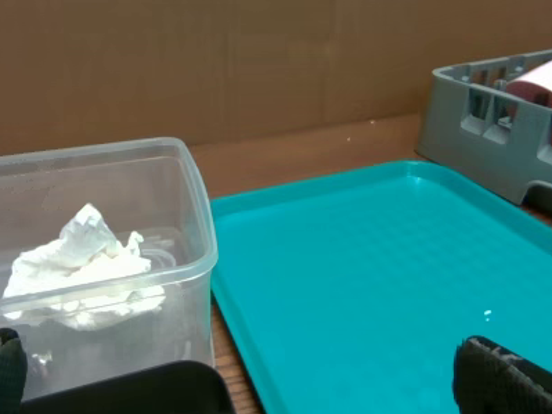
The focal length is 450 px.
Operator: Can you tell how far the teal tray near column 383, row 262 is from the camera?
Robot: 38 cm
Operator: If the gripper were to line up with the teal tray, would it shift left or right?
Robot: right
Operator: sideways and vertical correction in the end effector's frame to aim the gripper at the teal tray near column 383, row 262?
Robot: right 12 cm, down 15 cm
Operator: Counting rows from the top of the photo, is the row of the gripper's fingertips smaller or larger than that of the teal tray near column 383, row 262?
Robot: larger
